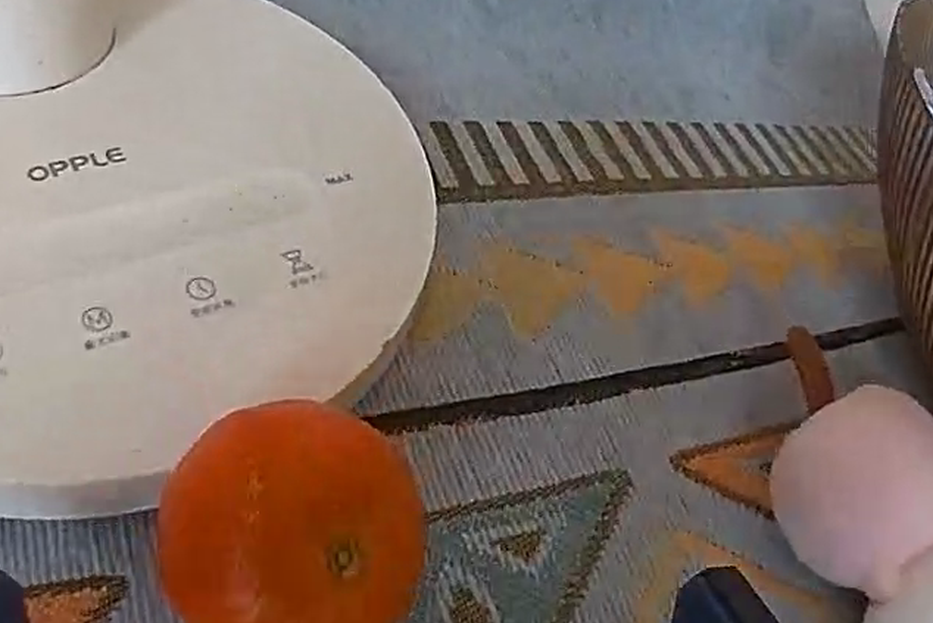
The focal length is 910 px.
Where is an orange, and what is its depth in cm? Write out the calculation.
Position in the image: (292, 525)
Opposite edges: (156, 539), (424, 539)
Size in pixels = 424 - 156 = 268 px
Real size: about 3.7 cm
Distance = focal length * real size / size in pixels = 910 * 3.7 / 268 = 12.6 cm
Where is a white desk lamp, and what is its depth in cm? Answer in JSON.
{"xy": [62, 205], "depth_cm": 16.7}
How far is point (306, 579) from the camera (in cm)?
11.6
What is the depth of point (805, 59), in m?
0.32
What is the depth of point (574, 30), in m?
0.29
